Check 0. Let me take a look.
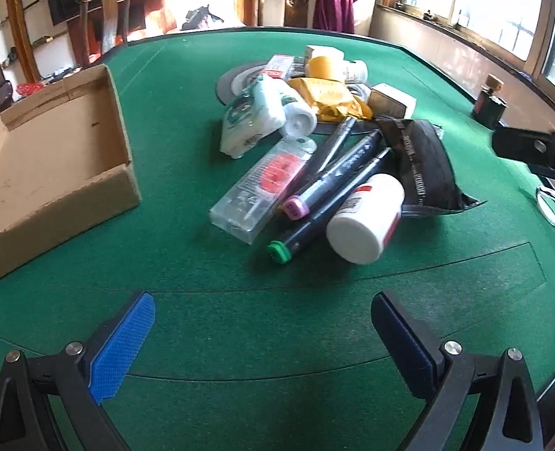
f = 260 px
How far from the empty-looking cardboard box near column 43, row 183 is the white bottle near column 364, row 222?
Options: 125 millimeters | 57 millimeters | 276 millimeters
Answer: 276 millimeters
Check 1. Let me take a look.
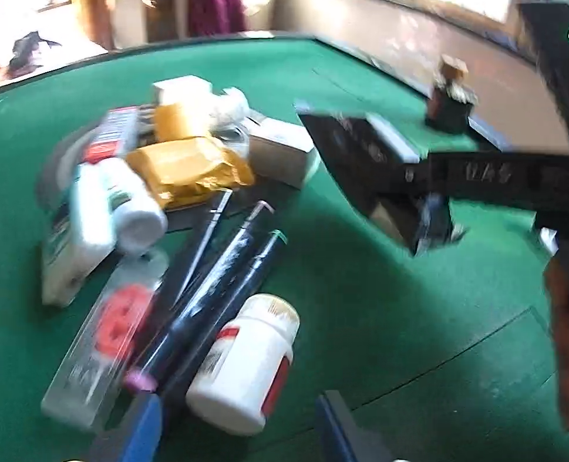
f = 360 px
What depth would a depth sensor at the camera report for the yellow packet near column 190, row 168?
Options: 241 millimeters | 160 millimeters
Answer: 241 millimeters
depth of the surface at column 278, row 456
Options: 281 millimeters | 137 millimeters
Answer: 137 millimeters
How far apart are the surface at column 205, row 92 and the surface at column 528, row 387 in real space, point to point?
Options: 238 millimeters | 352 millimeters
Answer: 352 millimeters
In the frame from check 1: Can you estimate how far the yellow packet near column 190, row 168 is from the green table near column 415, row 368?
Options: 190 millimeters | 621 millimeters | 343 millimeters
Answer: 190 millimeters
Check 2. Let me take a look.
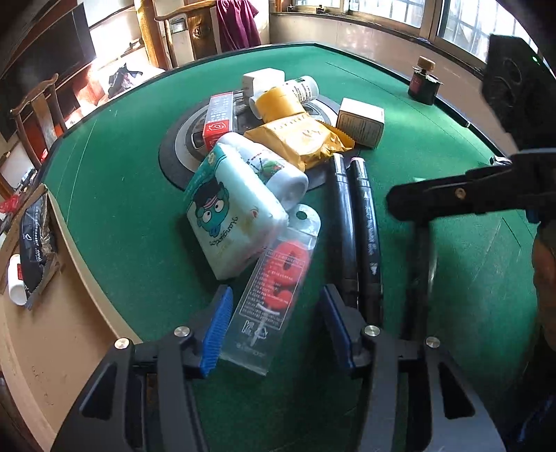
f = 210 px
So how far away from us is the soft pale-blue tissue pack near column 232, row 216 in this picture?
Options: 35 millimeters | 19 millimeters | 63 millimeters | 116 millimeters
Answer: 116 millimeters
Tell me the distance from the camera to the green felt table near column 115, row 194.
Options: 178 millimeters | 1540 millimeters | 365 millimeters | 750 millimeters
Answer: 178 millimeters
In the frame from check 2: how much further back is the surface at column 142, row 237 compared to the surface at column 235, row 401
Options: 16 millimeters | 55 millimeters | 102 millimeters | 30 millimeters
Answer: 55 millimeters
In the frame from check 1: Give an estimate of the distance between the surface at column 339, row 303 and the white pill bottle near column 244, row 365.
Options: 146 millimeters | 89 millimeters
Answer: 89 millimeters
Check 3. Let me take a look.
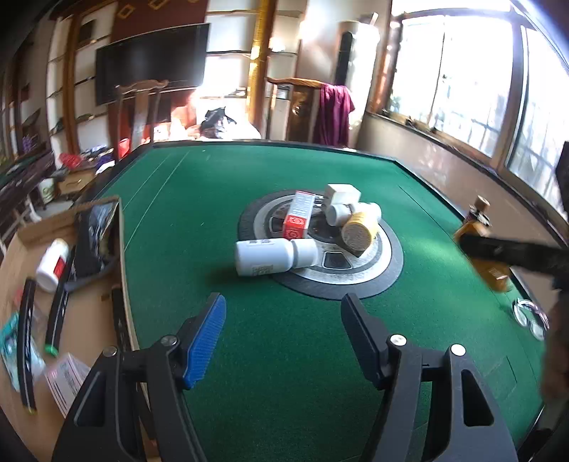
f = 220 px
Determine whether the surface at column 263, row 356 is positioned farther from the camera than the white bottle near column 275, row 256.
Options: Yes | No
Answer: No
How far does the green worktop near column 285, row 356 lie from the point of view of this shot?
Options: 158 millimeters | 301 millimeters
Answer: 158 millimeters
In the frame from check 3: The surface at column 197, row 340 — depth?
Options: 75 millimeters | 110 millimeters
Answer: 75 millimeters
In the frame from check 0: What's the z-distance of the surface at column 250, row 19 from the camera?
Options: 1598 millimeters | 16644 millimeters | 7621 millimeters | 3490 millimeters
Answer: 1598 millimeters
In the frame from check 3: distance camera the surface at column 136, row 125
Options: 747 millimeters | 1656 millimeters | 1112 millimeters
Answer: 747 millimeters
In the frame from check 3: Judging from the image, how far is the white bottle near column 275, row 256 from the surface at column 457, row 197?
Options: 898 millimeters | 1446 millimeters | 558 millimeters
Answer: 1446 millimeters
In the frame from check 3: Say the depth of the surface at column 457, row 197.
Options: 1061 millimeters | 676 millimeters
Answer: 1061 millimeters
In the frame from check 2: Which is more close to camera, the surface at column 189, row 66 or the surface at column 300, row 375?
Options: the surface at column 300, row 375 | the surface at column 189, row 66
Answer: the surface at column 300, row 375
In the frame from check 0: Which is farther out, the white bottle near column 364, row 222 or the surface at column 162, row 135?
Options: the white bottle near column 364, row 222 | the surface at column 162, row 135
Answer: the surface at column 162, row 135
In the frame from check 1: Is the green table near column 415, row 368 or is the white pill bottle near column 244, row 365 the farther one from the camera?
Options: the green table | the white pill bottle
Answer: the green table
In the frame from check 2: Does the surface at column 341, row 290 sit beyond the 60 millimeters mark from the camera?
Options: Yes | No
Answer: Yes
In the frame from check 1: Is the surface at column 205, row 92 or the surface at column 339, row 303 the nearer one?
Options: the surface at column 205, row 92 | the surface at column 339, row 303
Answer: the surface at column 339, row 303
